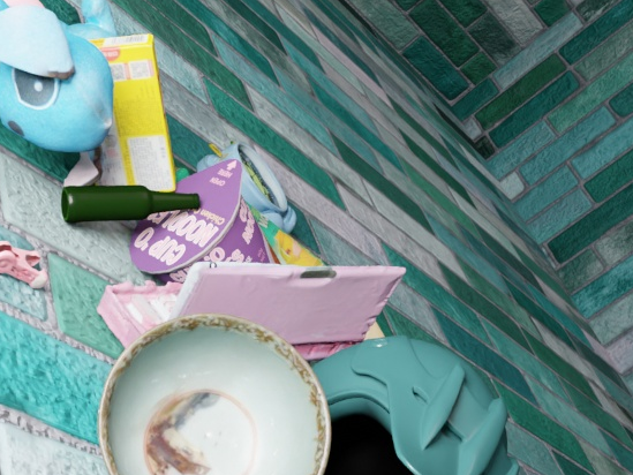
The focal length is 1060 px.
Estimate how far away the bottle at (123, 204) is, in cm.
93.5
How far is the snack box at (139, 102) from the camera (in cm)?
96.8
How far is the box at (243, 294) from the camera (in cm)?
88.4
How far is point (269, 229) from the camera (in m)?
1.060
